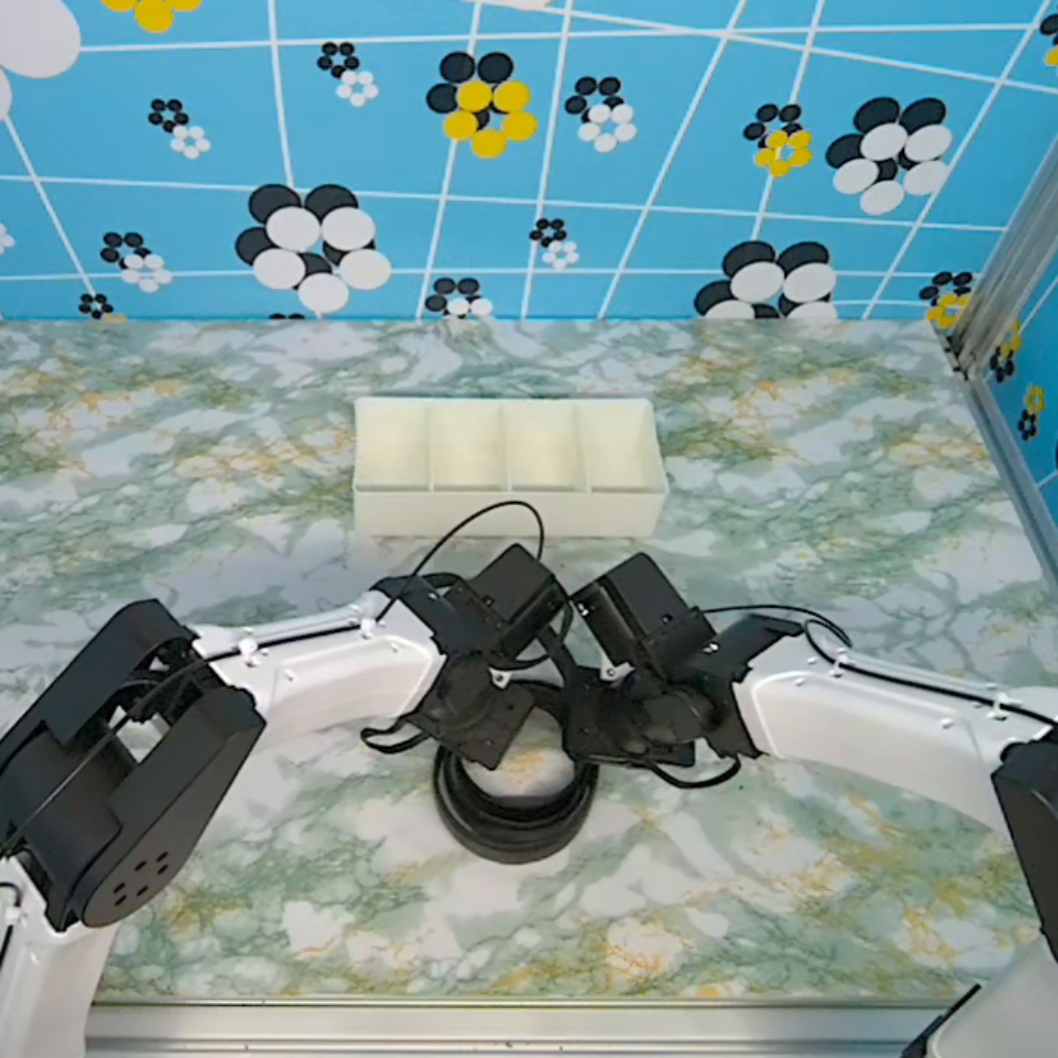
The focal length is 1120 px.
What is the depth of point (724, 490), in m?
1.105
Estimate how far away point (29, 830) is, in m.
0.521
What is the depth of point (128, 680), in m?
0.529
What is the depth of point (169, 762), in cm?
50.7
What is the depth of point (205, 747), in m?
0.504
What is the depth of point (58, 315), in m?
1.254
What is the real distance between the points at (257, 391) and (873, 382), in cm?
65.7
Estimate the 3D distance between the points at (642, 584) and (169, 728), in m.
0.346
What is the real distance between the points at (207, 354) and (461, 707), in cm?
61.3
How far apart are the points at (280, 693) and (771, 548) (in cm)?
66.2
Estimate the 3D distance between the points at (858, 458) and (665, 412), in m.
0.195
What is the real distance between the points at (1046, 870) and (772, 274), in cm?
83.3
